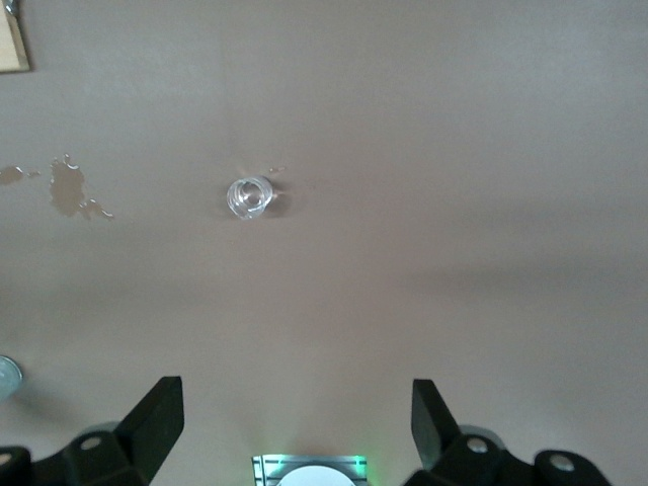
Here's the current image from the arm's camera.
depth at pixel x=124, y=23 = 483 millimetres.
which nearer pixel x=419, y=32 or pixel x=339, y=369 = Pixel x=419, y=32.
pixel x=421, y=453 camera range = 133 millimetres.
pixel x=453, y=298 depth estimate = 573 millimetres.
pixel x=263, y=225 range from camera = 553 millimetres.
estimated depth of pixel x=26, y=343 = 631 millimetres.
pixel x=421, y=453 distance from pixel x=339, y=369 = 501 millimetres.
